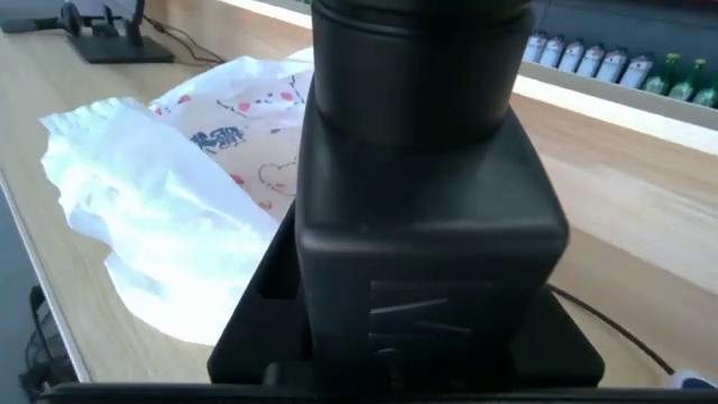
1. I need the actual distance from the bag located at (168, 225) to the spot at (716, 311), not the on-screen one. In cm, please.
55.3
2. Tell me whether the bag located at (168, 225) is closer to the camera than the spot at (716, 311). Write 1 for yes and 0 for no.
1
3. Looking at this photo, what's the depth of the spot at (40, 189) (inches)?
13.6
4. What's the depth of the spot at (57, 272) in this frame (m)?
0.271
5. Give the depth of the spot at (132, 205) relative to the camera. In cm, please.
20.2
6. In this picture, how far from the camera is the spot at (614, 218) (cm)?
44.6
